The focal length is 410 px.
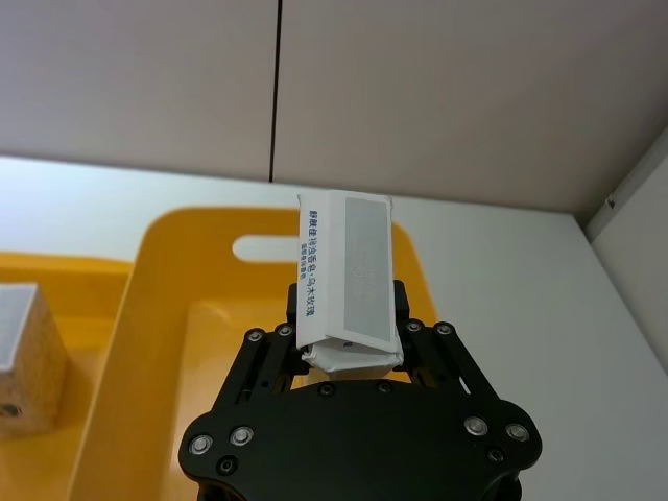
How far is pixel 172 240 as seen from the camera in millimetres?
311

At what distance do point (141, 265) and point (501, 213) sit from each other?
432mm

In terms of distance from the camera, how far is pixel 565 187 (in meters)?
0.50

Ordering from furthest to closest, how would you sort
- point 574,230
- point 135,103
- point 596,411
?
point 574,230 > point 135,103 > point 596,411

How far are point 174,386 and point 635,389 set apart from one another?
1.365ft

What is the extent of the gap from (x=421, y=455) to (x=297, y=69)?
1.219 ft

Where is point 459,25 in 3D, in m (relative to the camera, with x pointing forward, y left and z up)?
(0.358, -0.109, 0.197)

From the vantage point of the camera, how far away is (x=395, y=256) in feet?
1.08

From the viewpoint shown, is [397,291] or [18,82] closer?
[397,291]

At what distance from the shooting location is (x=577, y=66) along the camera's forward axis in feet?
1.26

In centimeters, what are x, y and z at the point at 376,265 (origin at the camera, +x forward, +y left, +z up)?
(14.1, -1.4, -0.6)

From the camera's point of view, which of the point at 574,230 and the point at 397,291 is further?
the point at 574,230

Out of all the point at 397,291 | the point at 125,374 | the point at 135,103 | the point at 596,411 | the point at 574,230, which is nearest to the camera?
the point at 397,291

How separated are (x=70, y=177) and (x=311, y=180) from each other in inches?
10.49

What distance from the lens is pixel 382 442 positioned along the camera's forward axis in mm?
102

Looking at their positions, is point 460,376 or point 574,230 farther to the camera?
point 574,230

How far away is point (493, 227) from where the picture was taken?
1.670 ft

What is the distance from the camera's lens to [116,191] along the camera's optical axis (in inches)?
17.54

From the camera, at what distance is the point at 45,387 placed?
270mm

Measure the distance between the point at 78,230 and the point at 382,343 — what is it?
38.5cm

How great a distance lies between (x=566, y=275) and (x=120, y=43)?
0.53 m

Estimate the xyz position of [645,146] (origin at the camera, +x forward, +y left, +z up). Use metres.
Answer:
(0.451, -0.344, 0.114)

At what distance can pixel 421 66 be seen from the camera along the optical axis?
38.6 centimetres
